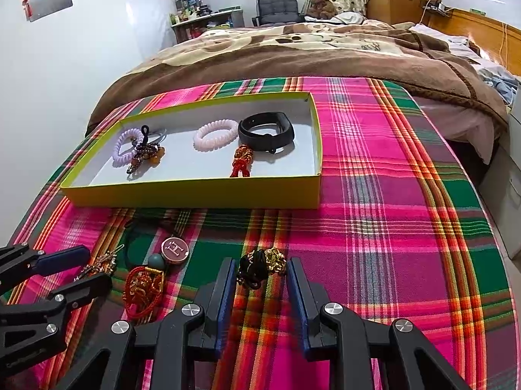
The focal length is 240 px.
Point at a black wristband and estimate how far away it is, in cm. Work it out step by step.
Position in the image: (255, 141)
Opposite edges: (239, 138), (292, 127)
Span in pixels = √((292 − 239)² + (138 − 127)²) = 54 px
Physical span ≈ 5.3 cm
Depth = focal length × physical span / span in pixels = 240 × 5.3 / 54 = 23.6 cm
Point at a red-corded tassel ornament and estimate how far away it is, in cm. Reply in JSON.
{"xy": [242, 159], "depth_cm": 20.3}
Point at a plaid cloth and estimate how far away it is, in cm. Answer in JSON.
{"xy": [398, 240], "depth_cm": 14.3}
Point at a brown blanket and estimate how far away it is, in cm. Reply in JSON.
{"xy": [419, 62], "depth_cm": 58.0}
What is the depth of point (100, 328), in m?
0.126
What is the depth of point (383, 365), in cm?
6.1
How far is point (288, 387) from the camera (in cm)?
9.6
